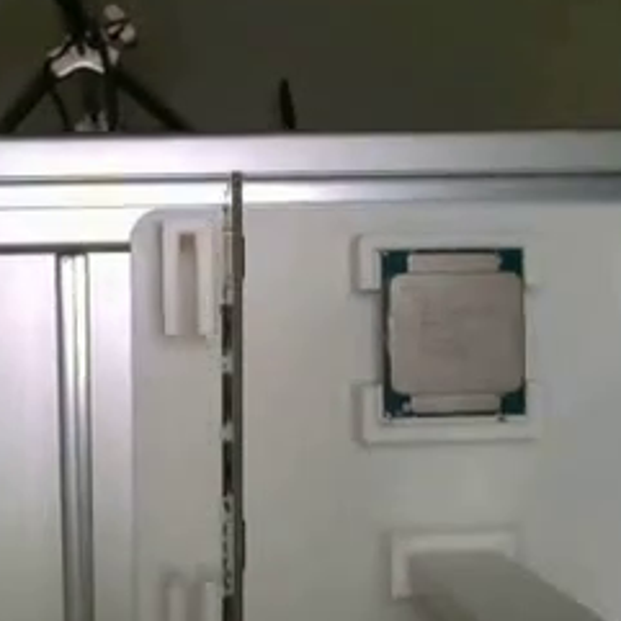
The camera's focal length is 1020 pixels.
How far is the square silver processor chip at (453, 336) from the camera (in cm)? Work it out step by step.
True size ~ 5.0 cm
Edges: (453, 251), (453, 413)
Size in pixels = 413 - 251 = 162 px
Distance = focal length * true size / size in pixels = 1020 * 5.0 / 162 = 31.5 cm
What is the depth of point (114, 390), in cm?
33.0
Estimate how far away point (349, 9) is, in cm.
121.3
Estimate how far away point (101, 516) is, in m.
0.330
